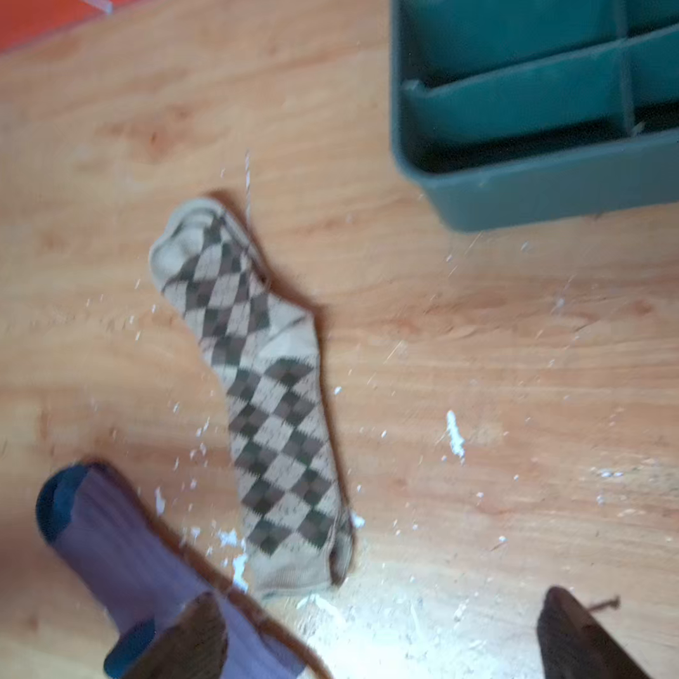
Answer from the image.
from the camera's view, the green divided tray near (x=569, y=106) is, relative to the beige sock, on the right.
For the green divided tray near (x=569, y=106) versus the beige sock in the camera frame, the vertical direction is up.
